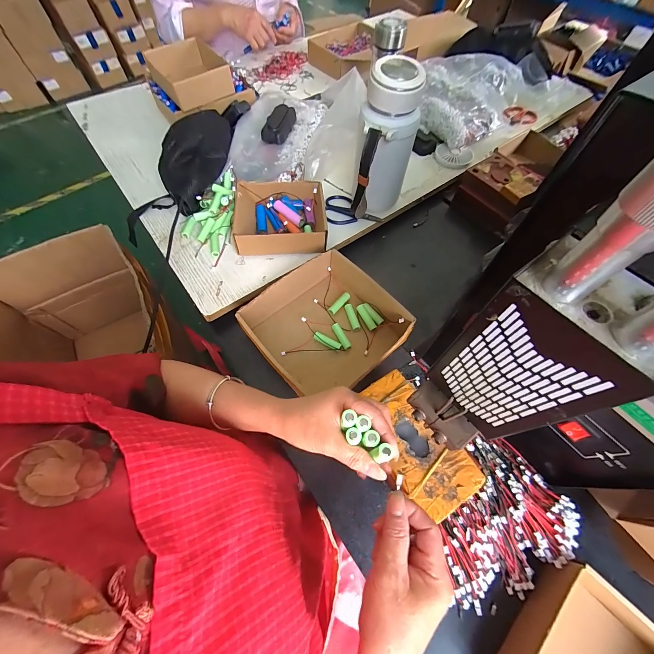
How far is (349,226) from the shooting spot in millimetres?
572

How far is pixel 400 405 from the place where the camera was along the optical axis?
0.341 m

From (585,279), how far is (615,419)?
0.228 m

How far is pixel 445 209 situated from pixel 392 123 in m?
0.321

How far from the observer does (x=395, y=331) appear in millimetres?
452

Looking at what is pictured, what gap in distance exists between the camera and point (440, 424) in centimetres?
23.9

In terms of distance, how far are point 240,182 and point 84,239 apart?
0.360m

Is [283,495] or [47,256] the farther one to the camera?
[47,256]

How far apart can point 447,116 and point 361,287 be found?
496 mm

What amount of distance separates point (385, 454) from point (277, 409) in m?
0.112

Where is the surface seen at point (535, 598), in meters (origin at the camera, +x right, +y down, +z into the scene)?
(0.232, 0.303, 0.319)

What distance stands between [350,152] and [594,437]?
60.3 cm

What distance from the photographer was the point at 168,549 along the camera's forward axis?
17.8 cm

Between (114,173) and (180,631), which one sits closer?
(180,631)

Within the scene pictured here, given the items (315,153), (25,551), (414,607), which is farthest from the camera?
(315,153)

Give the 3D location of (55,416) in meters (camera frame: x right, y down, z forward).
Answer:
(-0.188, 0.062, 0.198)

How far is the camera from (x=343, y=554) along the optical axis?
397 mm

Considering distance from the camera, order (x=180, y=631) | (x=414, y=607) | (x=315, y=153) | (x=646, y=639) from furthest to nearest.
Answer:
(x=315, y=153) > (x=646, y=639) > (x=414, y=607) > (x=180, y=631)

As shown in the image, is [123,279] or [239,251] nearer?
[239,251]

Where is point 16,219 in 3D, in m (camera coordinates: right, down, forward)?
(-1.989, -0.685, 1.829)

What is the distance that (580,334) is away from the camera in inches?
4.55

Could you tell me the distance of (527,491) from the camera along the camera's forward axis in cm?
35.8

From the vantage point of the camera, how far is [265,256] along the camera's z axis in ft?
1.734
